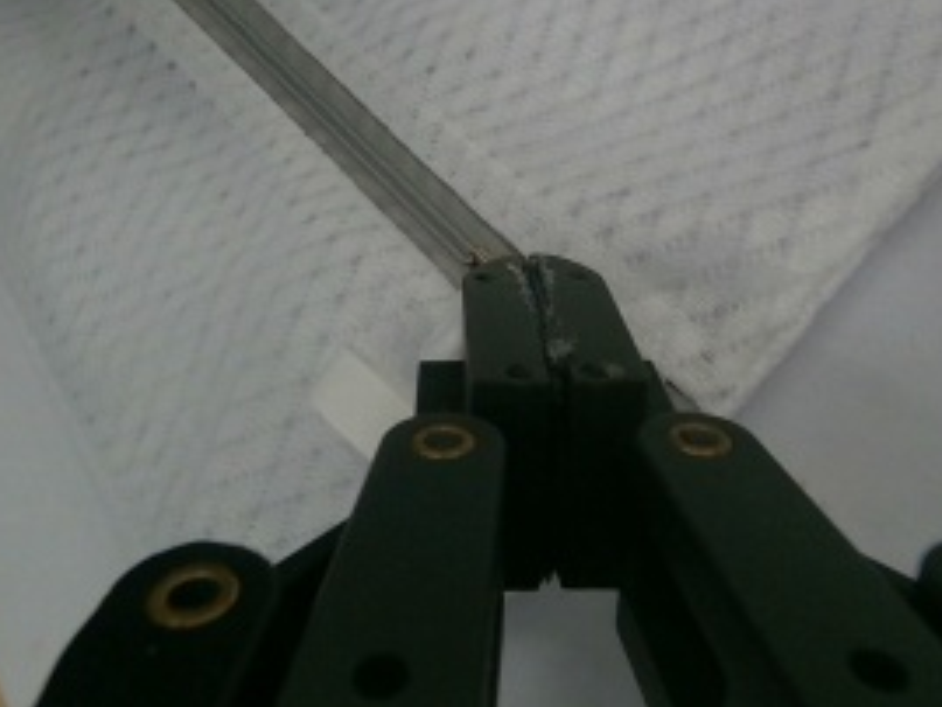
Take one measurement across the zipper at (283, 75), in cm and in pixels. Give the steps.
Physical size ≈ 1.2 cm
Endpoints: (266, 93), (306, 54)
Apparent size = √((306 − 266)² + (93 − 54)²) = 56 px
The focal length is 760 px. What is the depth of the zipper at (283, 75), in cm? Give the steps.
Depth = focal length × physical size / apparent size = 760 × 1.2 / 56 = 16.3 cm
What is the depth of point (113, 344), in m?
0.149
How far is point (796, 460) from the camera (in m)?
0.103
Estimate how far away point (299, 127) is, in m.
0.152
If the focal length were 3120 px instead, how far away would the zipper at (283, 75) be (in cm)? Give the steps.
Depth = focal length × physical size / apparent size = 3120 × 1.2 / 56 = 66.9 cm
